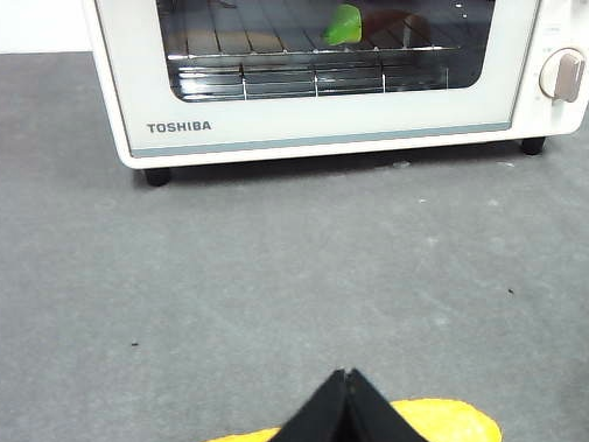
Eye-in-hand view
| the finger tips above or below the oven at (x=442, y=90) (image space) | Below. |
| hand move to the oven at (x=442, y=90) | 2.8 inches right, 2.6 inches up and 12.5 inches forward. |
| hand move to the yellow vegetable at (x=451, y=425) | 1.6 inches right, 2.1 inches down and 2.6 inches forward. |
